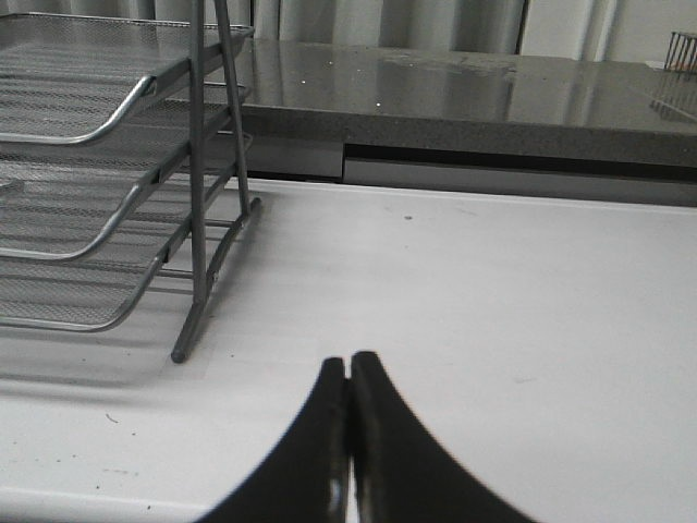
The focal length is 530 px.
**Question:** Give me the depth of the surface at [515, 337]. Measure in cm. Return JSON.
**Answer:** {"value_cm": 42.6}

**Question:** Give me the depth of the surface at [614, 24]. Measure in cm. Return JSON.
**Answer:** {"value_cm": 106.3}

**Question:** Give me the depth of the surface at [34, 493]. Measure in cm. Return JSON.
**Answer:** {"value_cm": 28.7}

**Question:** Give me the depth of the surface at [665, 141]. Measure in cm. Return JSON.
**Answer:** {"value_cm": 62.8}

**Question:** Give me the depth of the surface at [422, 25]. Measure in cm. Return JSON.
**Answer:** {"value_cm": 111.8}

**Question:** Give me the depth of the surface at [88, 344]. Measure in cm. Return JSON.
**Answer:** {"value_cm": 39.2}

